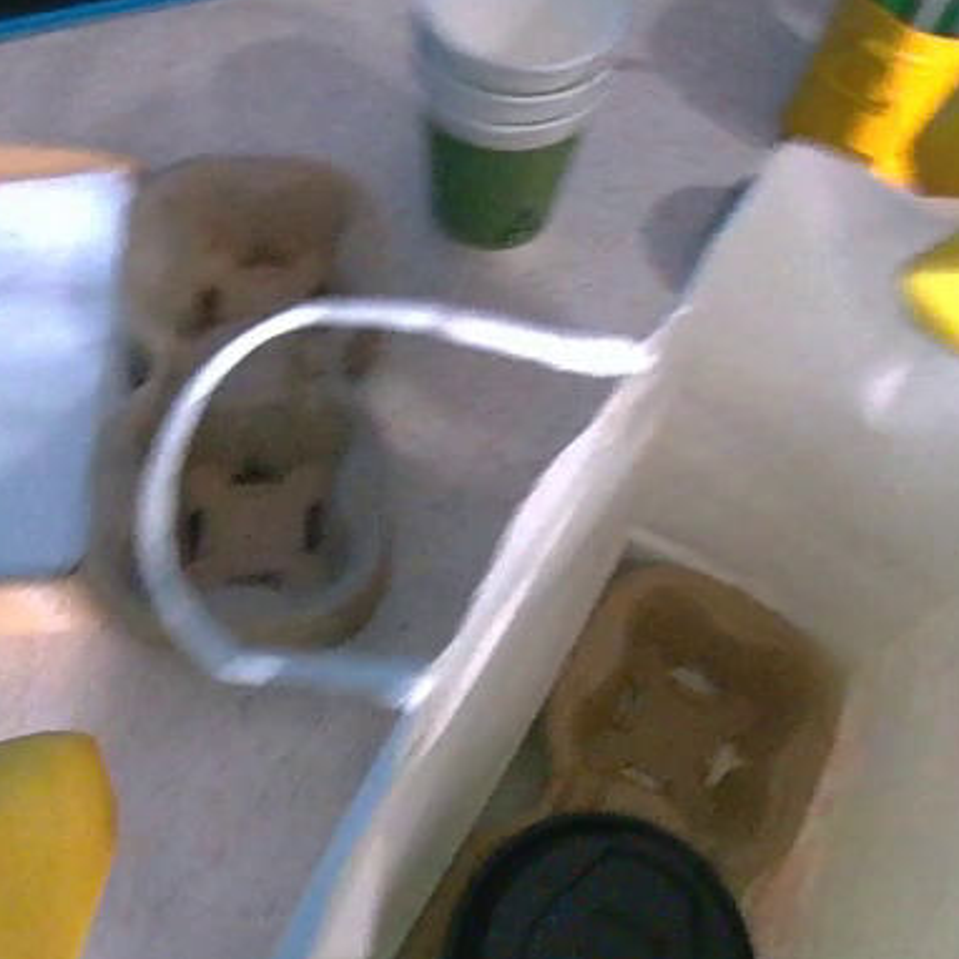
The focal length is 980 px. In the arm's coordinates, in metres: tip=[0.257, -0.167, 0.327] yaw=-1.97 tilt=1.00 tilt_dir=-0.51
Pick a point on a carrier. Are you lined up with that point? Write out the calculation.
Carrier: pixel (689, 691)
Where the gripper would land if lowered straight down: (420, 931)
Offset right in the image ≈ 0.106 m
Offset up in the image ≈ 0.094 m
Image right, in the arm's axes = (cos(yaw), sin(yaw)) = (cos(-1.97), sin(-1.97)) = (-0.389, -0.921)
Image up, in the arm's axes = (-sin(yaw), cos(yaw)) = (0.921, -0.389)
Move = offset right · image right + offset up · image up = 0.106 · (-0.389, -0.921) + 0.094 · (0.921, -0.389) = (0.045, -0.134) m
Goal = tip + move = (0.257, -0.167) + (0.045, -0.134) = (0.302, -0.301) m
Length of the move = √(0.045² + (-0.134)²) = 0.141 m
Lined up (within 0.02 m)? 0.141 ≥ 0.02, so no
